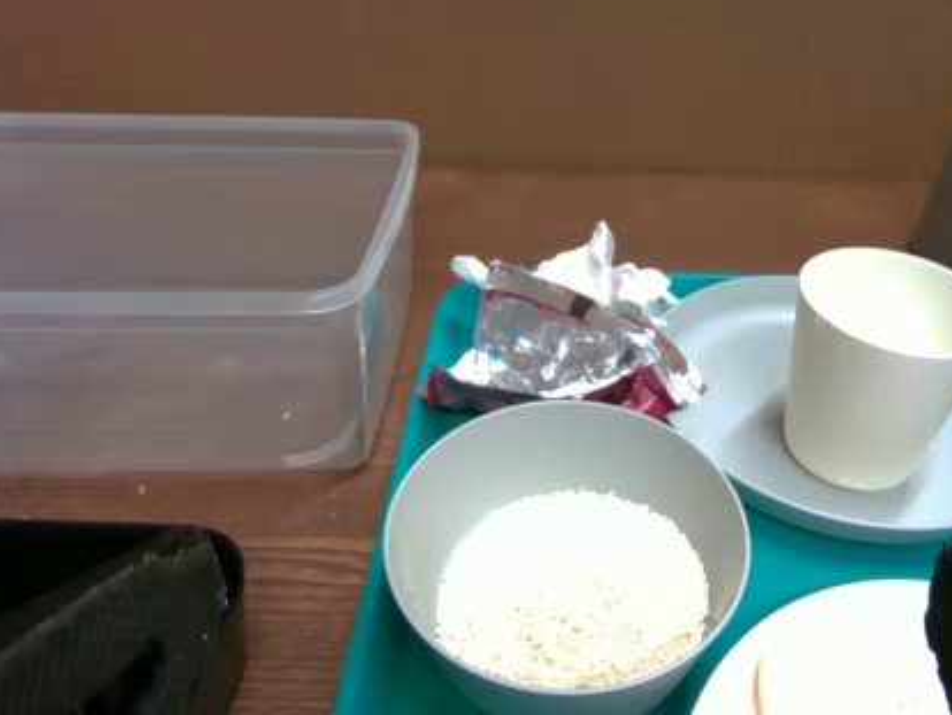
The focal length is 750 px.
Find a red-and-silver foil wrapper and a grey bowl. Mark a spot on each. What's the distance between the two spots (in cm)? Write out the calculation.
Red-and-silver foil wrapper: pixel (562, 348), depth ≈ 34.3 cm
Grey bowl: pixel (546, 447), depth ≈ 30.3 cm
Offset across the image ≈ 3.8 cm
Depth offset = 34.3 - 30.3 = 4.0 cm
Distance = sqrt(offset across the image^2 + depth offset^2) = sqrt(3.8^2 + 4.0^2) = 5.5 cm
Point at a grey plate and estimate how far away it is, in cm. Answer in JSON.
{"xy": [730, 323], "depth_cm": 42.4}
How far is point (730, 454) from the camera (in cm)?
34.0
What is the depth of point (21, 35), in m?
0.57
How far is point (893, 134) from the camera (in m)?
0.61
